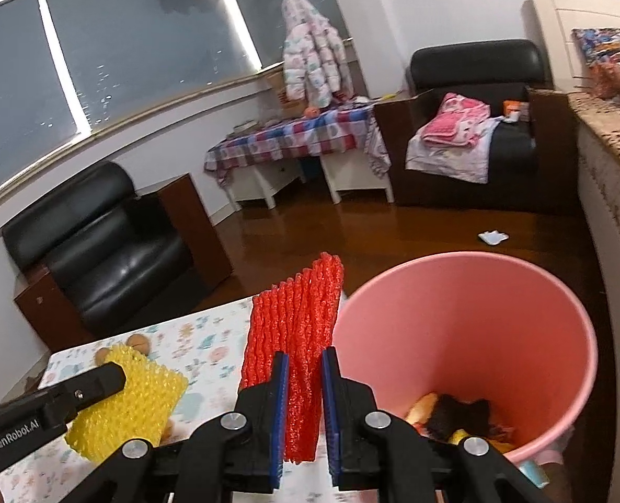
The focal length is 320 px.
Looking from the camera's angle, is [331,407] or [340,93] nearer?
[331,407]

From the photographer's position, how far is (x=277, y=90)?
1888mm

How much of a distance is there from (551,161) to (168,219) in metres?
1.598

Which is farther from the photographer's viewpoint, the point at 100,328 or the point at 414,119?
the point at 414,119

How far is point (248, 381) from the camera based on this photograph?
14.1 cm

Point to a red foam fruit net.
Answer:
(297, 340)

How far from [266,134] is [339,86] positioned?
1.728 feet

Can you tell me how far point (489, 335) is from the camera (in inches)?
12.20

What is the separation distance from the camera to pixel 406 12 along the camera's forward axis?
1.537 metres

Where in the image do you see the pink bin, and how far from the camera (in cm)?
[469, 329], 32.5 cm

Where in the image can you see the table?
(208, 345)

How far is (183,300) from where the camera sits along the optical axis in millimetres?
1292

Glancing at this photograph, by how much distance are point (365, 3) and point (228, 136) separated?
4.513ft

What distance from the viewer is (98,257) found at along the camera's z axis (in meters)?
1.311

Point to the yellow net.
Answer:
[135, 408]

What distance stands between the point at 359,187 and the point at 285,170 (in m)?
0.718

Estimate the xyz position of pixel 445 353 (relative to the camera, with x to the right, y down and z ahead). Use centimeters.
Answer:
(16.6, 12.2, 35.3)

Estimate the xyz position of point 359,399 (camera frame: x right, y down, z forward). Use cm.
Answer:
(1.5, 4.4, 8.8)

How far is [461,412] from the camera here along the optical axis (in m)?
0.346

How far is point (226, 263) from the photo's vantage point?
4.826 ft

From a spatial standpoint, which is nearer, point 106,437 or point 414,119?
point 106,437
